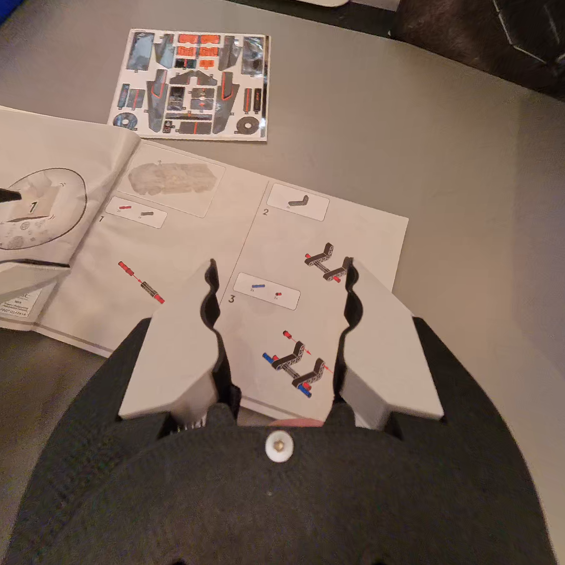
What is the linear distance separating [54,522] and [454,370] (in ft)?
0.318

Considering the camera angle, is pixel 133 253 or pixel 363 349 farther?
pixel 133 253

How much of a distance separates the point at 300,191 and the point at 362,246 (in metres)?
0.079

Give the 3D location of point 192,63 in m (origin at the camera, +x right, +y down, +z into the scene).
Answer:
(-0.099, -0.243, 0.262)

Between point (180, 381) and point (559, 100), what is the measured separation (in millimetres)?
446

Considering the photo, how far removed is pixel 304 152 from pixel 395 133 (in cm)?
9.8

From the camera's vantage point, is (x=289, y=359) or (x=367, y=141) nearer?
(x=289, y=359)

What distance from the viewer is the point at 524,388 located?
7.36 inches

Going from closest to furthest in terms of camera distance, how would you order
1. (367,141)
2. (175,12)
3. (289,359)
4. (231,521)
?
1. (231,521)
2. (289,359)
3. (367,141)
4. (175,12)

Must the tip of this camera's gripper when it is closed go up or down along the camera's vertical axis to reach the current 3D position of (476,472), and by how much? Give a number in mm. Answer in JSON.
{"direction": "down", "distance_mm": 54}

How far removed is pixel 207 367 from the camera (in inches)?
2.74

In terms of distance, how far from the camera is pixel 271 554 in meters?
0.037

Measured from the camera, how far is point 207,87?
255mm

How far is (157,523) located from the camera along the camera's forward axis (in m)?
0.040

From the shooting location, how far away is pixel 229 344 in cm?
18.7

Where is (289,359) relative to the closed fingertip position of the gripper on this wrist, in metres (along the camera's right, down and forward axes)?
(0.005, 0.075, 0.033)

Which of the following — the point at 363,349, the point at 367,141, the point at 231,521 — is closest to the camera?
the point at 231,521

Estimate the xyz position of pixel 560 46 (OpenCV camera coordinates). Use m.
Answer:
(0.266, -0.226, 0.227)

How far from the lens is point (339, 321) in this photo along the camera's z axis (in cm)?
19.4

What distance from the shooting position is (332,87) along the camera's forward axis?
0.847 feet

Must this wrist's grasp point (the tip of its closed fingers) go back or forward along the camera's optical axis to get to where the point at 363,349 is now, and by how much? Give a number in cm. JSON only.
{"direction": "back", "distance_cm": 7.6}

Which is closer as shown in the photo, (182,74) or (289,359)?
(289,359)

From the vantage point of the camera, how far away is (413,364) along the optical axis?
72 mm

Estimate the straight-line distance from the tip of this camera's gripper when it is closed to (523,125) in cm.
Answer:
31.2

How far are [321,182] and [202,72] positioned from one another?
0.186m

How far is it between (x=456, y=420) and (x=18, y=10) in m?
0.539

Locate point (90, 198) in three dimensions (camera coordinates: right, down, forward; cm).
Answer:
(-17.0, -7.4, 21.0)
